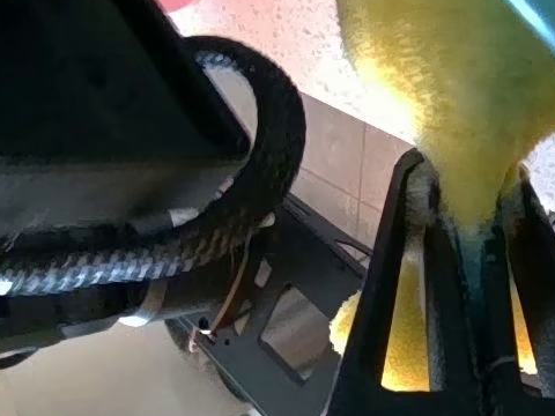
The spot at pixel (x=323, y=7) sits 0.428 m from the camera.
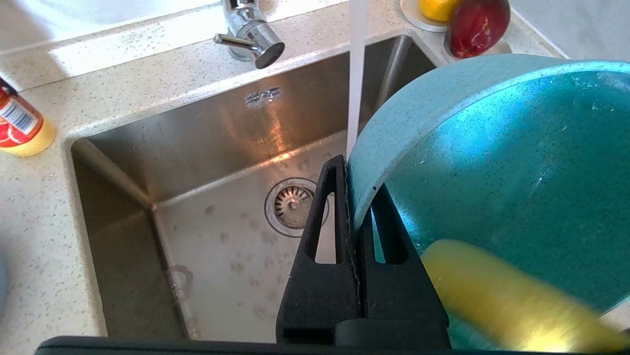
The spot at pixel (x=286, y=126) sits 0.549 m from the camera.
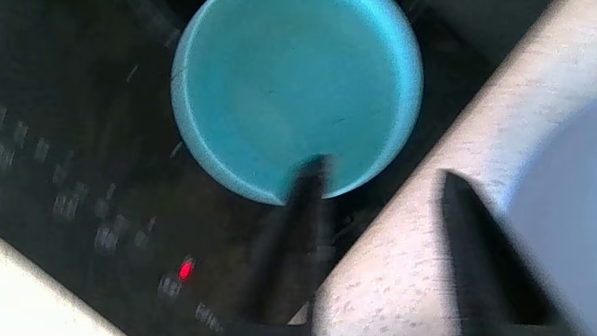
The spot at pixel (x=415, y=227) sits 0.302 m from the camera.
